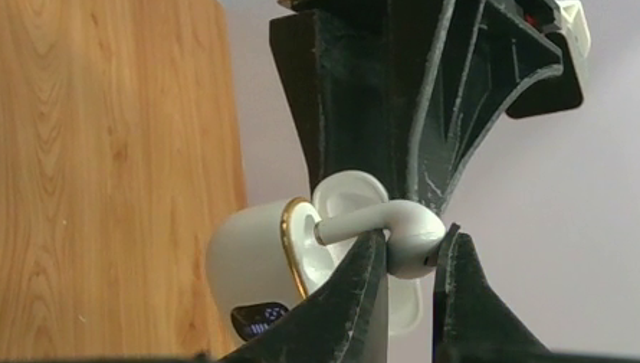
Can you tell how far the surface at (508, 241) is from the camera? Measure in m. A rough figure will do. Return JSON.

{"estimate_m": 0.65}

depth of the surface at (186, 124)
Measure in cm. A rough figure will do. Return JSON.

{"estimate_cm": 66}

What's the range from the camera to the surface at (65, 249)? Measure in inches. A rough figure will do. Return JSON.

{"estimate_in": 17}

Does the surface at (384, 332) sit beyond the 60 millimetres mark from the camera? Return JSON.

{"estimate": true}

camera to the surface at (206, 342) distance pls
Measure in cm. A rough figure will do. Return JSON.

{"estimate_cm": 58}

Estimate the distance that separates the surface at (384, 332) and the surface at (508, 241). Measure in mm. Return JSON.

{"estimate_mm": 593}

